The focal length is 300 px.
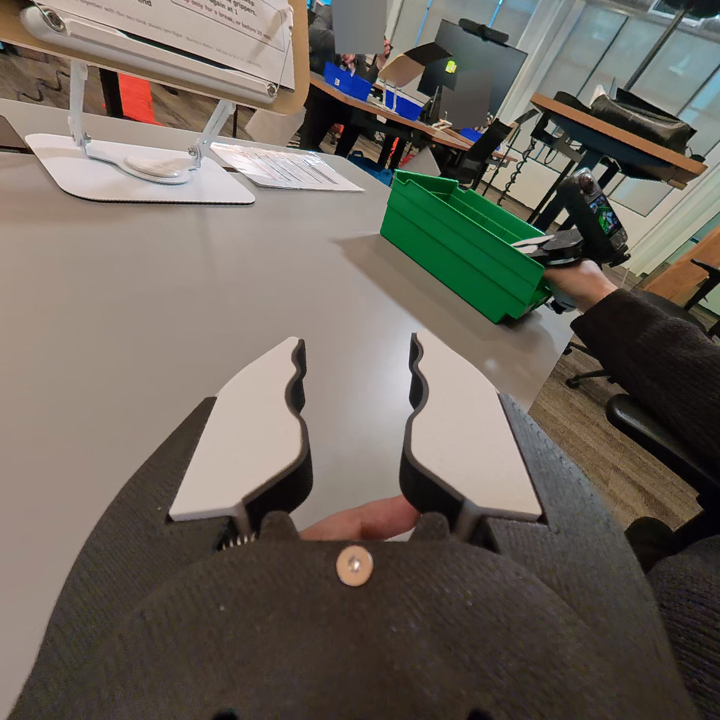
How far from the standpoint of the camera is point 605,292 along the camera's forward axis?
41.4cm

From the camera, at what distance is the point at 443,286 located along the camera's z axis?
0.490 m

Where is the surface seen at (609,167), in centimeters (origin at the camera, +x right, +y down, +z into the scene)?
(154.3, -118.8, 186.7)

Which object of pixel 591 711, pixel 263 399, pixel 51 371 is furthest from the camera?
pixel 51 371

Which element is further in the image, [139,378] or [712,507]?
[712,507]

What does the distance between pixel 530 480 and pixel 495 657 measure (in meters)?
0.035

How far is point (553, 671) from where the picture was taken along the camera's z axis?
1.55 inches

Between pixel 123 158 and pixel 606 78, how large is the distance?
282.69 inches

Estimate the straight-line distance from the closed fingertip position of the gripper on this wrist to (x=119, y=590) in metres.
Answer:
0.112

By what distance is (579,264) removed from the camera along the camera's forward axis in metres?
0.431

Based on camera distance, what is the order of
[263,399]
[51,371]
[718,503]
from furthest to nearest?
[718,503], [51,371], [263,399]

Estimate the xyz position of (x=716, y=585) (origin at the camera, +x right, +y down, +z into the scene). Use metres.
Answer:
(0.239, 0.152, 0.203)

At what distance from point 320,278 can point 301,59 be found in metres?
0.281

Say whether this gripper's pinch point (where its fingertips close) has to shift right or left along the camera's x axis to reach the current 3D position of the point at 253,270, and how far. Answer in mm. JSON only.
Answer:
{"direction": "left", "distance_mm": 119}

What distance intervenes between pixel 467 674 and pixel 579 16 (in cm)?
775.1

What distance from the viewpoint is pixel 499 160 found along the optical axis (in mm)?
3796

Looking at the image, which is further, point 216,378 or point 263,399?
point 216,378

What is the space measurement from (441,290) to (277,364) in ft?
1.377

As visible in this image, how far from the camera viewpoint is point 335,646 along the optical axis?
1.64 inches

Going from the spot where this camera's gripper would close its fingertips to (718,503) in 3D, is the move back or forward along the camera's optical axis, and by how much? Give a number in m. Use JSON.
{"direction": "forward", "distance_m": 0.157}

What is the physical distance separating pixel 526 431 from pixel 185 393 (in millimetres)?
212

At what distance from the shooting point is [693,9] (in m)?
2.011

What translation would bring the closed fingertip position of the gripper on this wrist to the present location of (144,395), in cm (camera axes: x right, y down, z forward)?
(-14.2, 3.3, 5.7)

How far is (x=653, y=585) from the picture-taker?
0.224m

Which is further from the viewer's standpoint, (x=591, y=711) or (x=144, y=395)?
(x=144, y=395)

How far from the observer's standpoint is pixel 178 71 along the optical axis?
29.1cm

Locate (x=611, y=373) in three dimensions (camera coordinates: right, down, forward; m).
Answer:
(0.331, 0.017, 0.396)
